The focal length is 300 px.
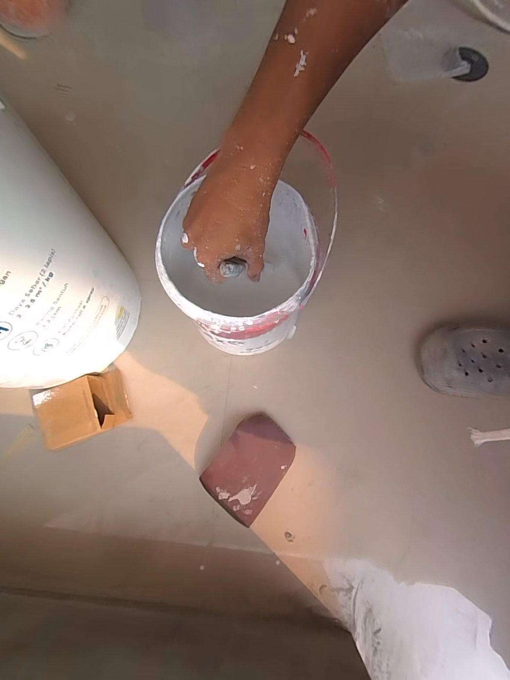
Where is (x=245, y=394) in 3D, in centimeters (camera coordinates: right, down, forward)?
(-1.5, 8.6, 46.9)

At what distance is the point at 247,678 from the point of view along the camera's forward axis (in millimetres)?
307

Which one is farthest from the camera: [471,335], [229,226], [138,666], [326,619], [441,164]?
[441,164]

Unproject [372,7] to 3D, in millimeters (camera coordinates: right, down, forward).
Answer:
(76, -214, 191)

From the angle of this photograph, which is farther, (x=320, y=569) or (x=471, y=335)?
(x=471, y=335)

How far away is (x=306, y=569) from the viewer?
40.6 cm

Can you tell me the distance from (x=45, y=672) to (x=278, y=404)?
382 millimetres

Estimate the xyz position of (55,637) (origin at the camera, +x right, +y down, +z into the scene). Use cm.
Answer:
(-23.1, 34.4, 34.4)

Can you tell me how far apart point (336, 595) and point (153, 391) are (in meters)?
0.38

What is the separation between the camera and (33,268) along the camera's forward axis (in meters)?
0.26

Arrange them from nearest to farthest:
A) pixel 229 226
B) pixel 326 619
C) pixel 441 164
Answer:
pixel 229 226 → pixel 326 619 → pixel 441 164

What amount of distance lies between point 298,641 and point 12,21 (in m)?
1.19

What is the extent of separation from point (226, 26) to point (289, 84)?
969 millimetres

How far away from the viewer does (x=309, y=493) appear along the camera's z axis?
1.427 feet

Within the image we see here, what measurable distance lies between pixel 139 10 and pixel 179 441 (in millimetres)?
1090

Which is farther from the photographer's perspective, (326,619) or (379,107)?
(379,107)

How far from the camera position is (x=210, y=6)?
0.81 metres

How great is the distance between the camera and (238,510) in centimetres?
42.2

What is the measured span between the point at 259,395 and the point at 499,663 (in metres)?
0.51

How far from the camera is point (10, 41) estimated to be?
2.122 ft

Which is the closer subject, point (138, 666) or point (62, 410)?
point (138, 666)

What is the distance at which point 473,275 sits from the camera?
52.2cm

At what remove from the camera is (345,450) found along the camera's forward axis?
46.4 cm
